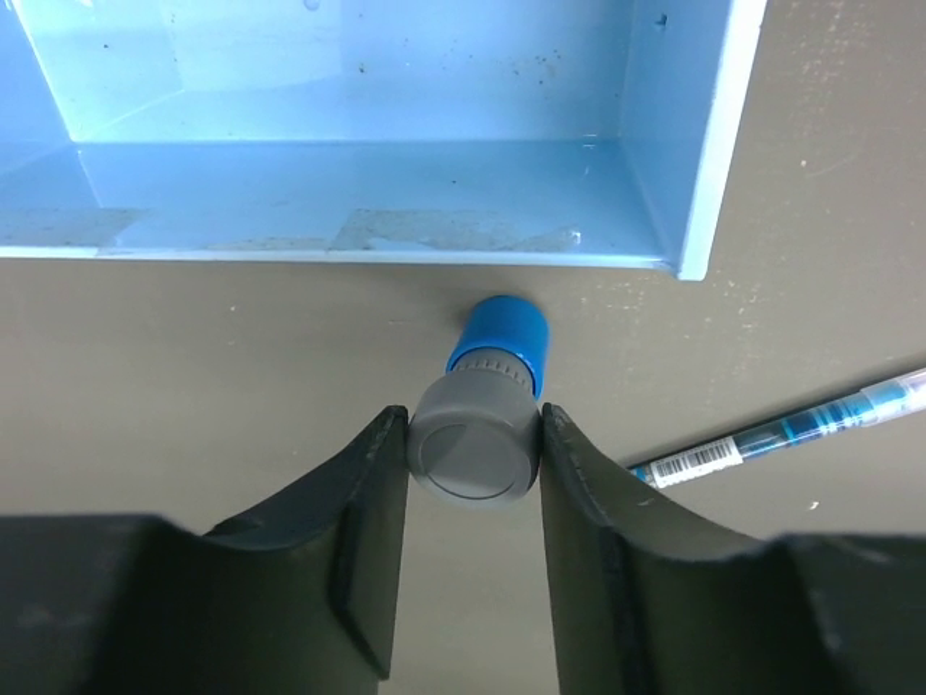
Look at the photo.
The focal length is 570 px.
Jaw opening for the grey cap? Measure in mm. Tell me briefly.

About 30 mm, judging by the image.

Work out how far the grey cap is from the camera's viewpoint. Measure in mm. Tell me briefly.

Its depth is about 127 mm.

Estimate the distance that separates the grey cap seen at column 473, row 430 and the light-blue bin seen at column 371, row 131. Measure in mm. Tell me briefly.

It comes to 87 mm.

